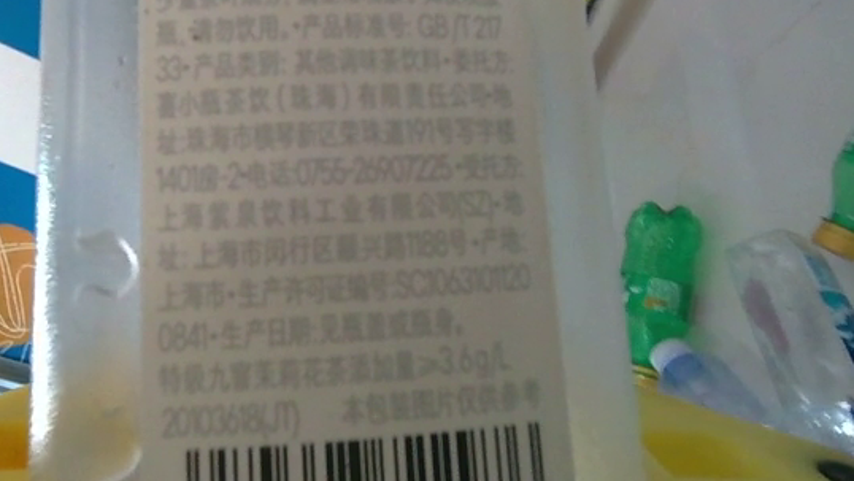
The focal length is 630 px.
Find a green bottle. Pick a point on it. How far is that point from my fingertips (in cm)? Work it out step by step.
Where the fingertips would meet: pixel (351, 389), depth ≈ 9.4 cm
Green bottle: pixel (661, 238), depth ≈ 52.9 cm
Forward = object depth − fingertip depth = 52.9 − 9.4 = 43.5 cm
Right of the fingertips ≈ 27.0 cm
Down from the fingertips ≈ 2.8 cm
Straight-line distance = √(forward² + right² + down²) = √(43.5² + 27.0² + 2.8²) = 51.3 cm
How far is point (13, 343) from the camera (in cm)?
75.5
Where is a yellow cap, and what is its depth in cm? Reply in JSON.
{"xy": [830, 237], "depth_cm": 42.3}
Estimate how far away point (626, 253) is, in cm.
55.2
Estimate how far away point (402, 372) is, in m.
0.05
